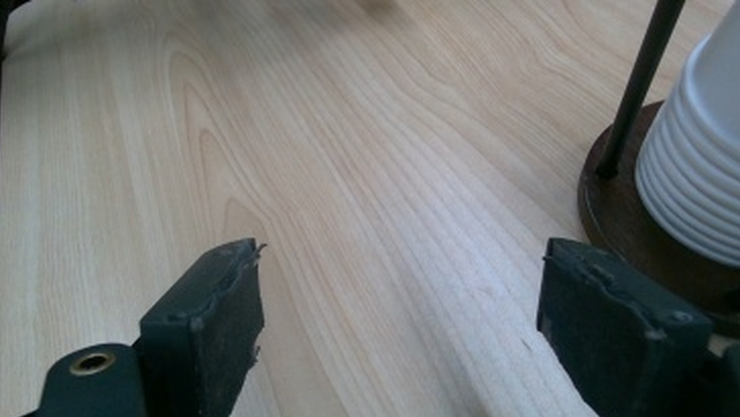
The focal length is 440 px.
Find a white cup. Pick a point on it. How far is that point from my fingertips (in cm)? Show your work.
Where the fingertips would meet: at (399, 277), depth ≈ 11.2 cm
White cup: at (716, 157), depth ≈ 12.8 cm
Ahead = object depth − fingertip depth = 12.8 − 11.2 = 1.6 cm
Right of the fingertips ≈ 9.4 cm
Down from the fingertips ≈ -3.4 cm
Straight-line distance = √(ahead² + right² + down²) = √(1.6² + 9.4² + (-3.4)²) = 10.1 cm
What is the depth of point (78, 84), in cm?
30.2
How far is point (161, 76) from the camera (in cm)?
28.8
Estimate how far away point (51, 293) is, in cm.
21.1
